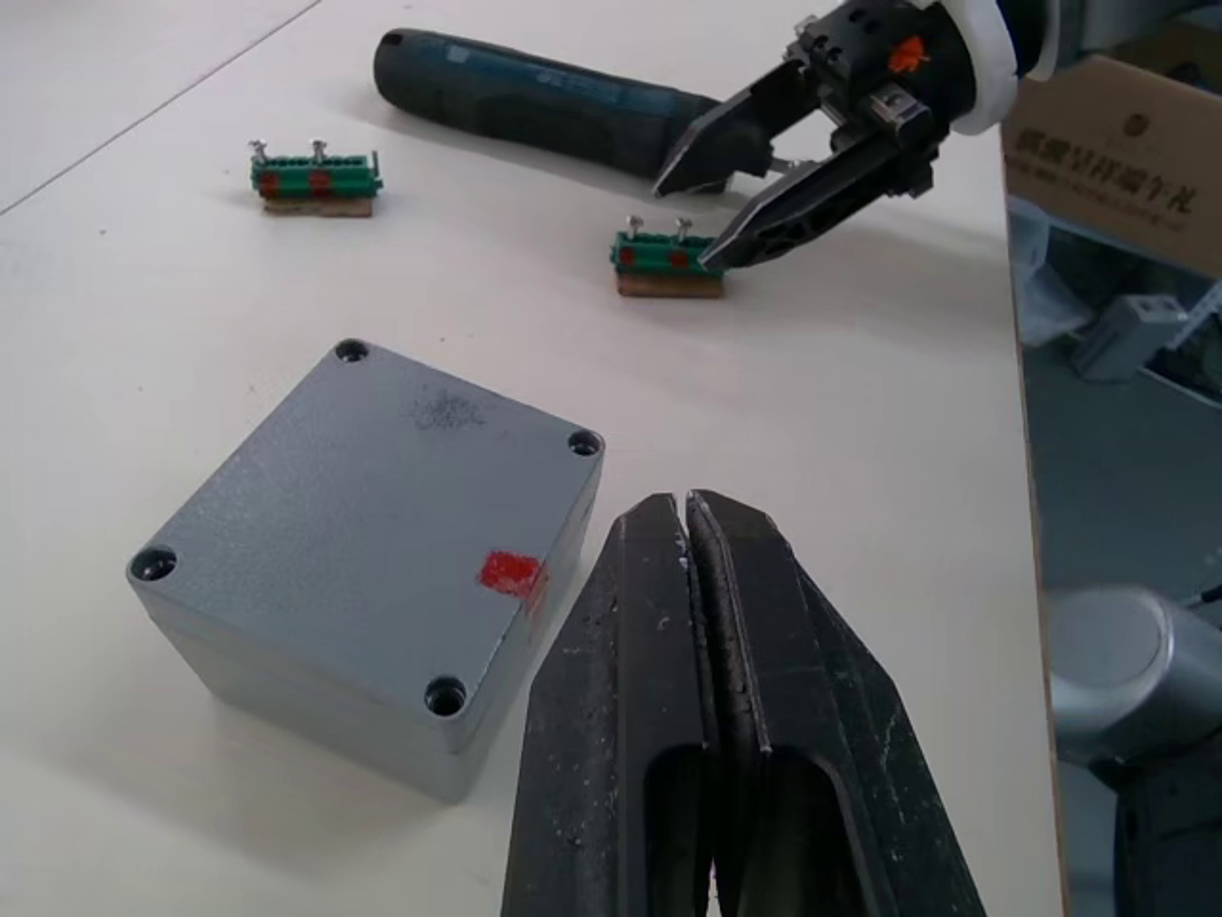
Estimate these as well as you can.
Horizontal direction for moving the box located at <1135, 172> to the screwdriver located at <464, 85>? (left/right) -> Left.
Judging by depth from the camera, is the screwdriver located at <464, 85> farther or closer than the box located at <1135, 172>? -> Closer.
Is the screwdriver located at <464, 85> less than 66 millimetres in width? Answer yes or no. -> Yes.
